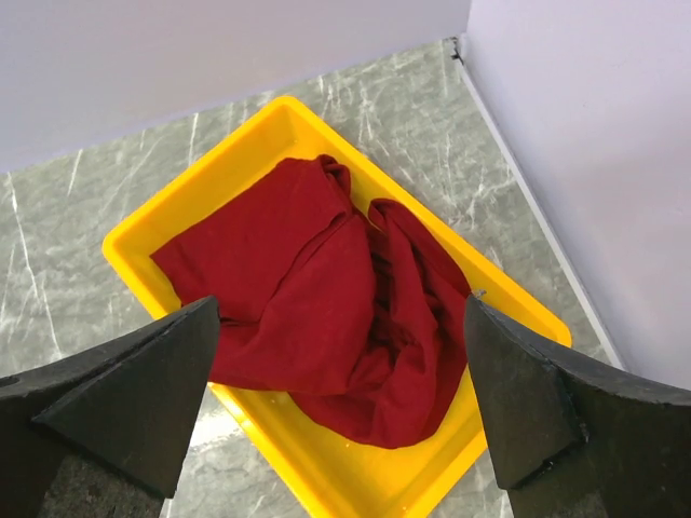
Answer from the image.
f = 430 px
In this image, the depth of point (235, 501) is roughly 38 cm.
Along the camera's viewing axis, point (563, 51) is 38 cm out.
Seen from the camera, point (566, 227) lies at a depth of 46 cm.
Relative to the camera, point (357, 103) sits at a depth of 52 cm.
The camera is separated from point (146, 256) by 43 cm.
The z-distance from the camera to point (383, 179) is 41 cm.
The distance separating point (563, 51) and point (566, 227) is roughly 18 cm.
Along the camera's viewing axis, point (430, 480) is 33 cm out.
